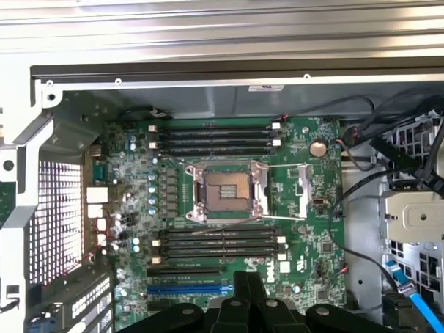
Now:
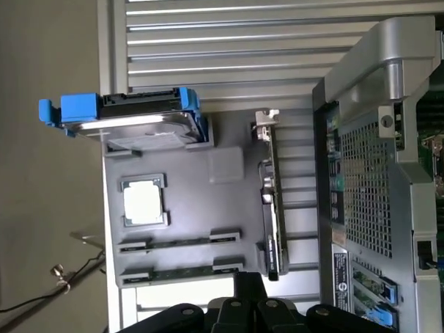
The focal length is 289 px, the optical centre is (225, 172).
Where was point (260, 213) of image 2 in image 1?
hidden
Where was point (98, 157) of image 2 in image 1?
hidden
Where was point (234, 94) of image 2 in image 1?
hidden
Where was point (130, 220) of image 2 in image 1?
out of view
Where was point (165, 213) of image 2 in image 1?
out of view
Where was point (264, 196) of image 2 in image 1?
out of view
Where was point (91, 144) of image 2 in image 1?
hidden
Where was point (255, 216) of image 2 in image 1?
hidden
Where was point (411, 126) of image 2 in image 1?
[33, 169]
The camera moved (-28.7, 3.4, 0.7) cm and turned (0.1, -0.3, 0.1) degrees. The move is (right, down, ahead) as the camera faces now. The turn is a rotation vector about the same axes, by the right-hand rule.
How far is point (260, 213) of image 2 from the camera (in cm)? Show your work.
Same point in image 1: hidden, so can't triangulate
Depth ≈ 36.1 cm
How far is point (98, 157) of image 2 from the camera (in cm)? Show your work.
Same point in image 1: hidden, so can't triangulate
Depth ≈ 123.8 cm
